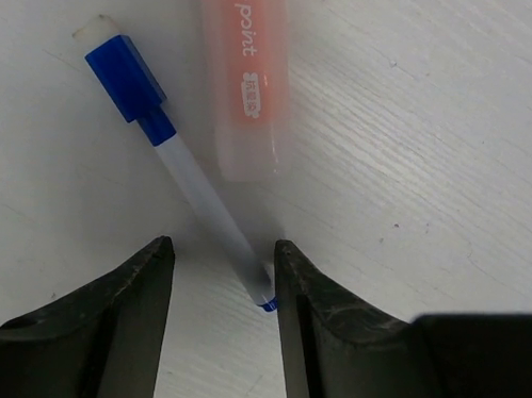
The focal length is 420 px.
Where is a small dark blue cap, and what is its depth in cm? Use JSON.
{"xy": [118, 65], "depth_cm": 12.3}
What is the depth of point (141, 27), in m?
0.13
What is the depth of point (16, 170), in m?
0.14
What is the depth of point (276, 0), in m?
0.12
